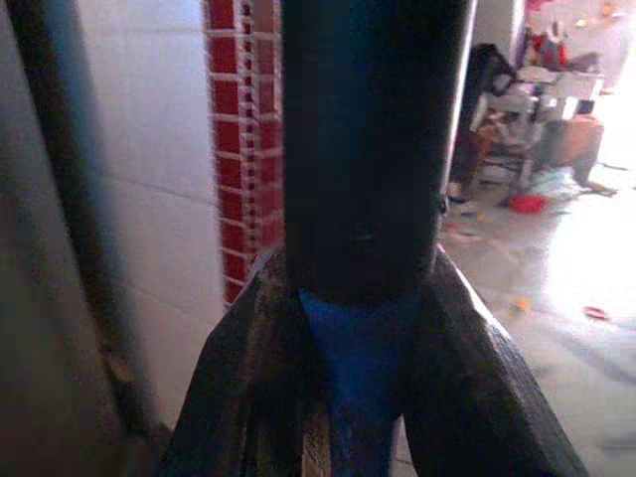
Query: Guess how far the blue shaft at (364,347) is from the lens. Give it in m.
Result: About 0.067 meters.
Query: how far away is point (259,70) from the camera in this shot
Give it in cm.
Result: It's about 51.4 centimeters away.
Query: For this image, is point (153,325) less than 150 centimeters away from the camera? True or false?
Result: True.
